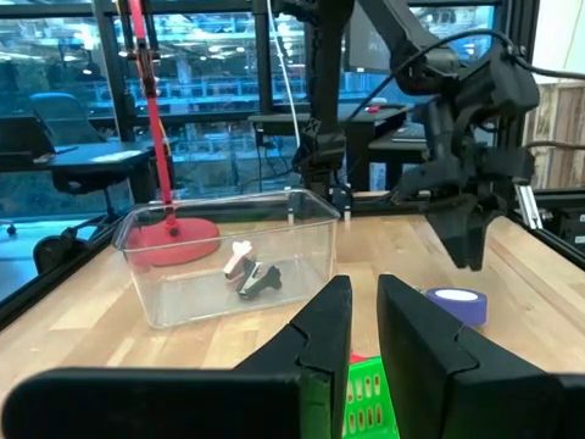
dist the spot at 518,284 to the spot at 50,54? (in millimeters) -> approximately 3846 millimeters
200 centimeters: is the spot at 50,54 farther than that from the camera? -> yes
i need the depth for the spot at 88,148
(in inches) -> approximately 89.5 inches
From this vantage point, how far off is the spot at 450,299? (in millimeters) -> approximately 393 millimeters
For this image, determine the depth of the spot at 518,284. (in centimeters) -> approximately 47.5 centimeters
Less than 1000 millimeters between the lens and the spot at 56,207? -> no
